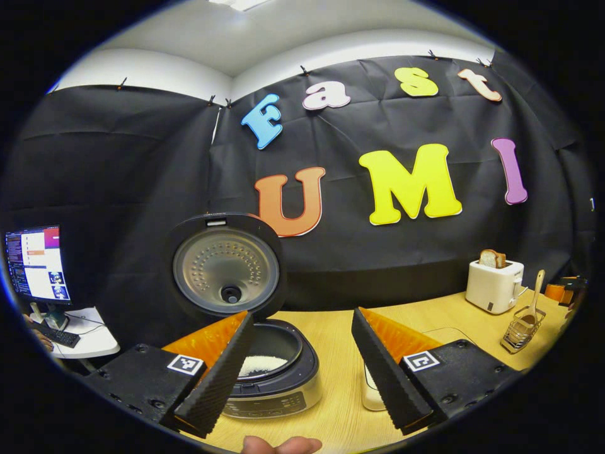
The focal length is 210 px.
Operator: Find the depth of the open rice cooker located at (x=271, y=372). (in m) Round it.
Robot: 0.18
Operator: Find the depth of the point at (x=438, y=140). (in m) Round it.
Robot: 0.52
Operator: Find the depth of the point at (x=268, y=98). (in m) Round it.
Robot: 0.85
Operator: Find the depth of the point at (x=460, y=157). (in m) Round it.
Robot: 0.48
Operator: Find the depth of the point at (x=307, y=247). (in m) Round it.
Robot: 0.74
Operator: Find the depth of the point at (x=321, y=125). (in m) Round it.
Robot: 0.75
